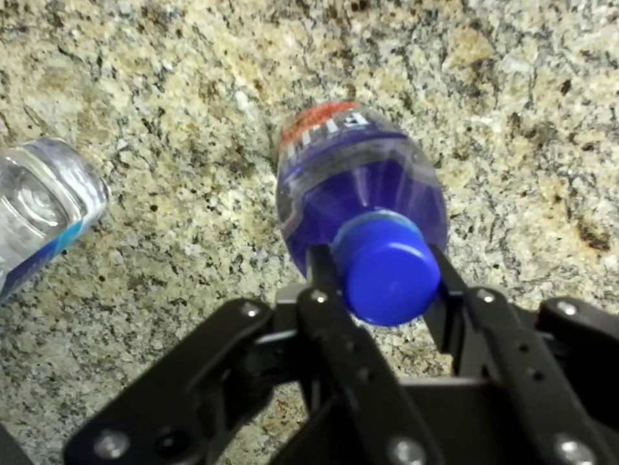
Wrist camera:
Is point column 467, row 392 in front of point column 8, row 28, as seen from the camera? Return a boolean. -> true
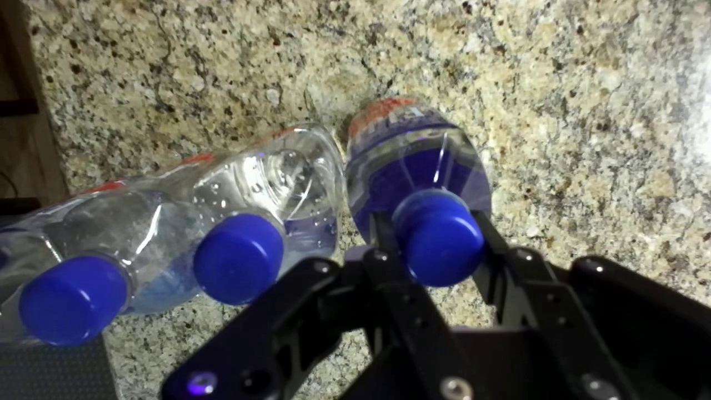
Is point column 54, row 165 in front of point column 494, row 73, as seen from the camera? Return a boolean. -> false
